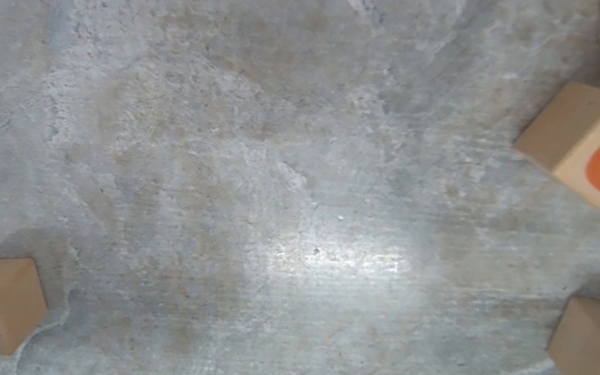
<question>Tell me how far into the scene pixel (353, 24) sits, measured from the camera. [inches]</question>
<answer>6.3 inches.</answer>
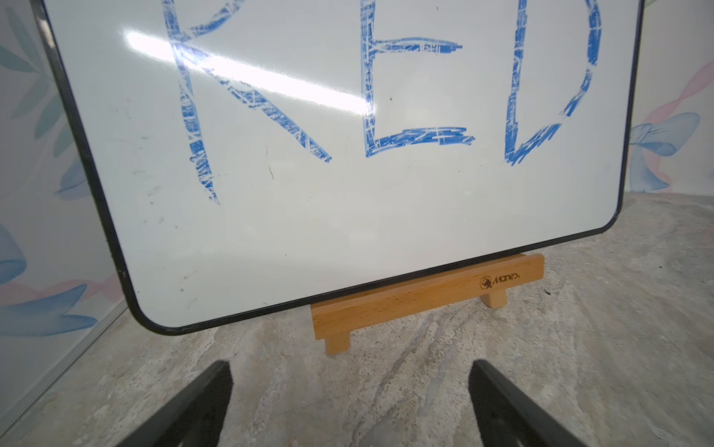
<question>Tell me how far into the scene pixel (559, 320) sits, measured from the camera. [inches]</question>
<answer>8.9 inches.</answer>
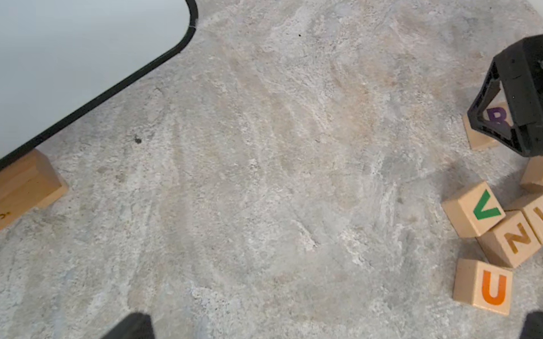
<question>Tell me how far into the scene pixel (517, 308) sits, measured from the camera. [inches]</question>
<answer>11.6 inches.</answer>
